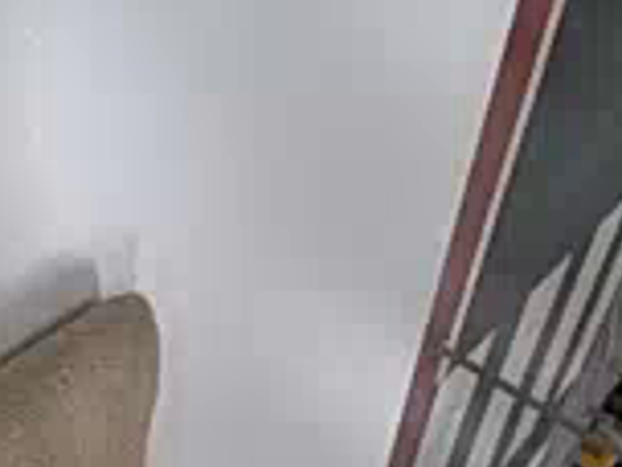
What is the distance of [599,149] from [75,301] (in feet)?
14.004

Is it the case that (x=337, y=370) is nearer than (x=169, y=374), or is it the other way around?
(x=169, y=374)

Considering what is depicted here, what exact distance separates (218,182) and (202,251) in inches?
1.30

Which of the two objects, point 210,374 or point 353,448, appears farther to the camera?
point 353,448

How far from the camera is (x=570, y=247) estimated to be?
4.745m

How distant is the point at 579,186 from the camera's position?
429.9 cm

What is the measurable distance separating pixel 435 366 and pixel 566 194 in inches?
42.63

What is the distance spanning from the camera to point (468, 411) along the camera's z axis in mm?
4597

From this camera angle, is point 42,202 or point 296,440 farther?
point 296,440

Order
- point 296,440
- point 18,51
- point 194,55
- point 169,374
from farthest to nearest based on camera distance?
point 296,440 → point 169,374 → point 194,55 → point 18,51

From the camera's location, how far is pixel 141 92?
0.301 m

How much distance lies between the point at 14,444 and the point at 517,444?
20.623 ft

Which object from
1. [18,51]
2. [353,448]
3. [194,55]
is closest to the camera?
[18,51]

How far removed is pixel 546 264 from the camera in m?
4.496

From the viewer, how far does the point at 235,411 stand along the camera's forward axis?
0.475 m

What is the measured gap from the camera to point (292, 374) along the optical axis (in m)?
0.518

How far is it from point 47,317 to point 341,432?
358 millimetres

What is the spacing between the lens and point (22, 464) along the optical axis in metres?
0.291

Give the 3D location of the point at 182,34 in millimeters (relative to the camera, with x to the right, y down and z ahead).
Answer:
(-45, -68, 304)

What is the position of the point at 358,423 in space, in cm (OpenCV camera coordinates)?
(3.4, 14.1, 65.6)

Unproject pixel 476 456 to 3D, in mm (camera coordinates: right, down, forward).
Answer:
(979, 1332, 5296)

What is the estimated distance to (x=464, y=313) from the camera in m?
3.732

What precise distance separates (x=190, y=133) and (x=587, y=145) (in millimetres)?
4008
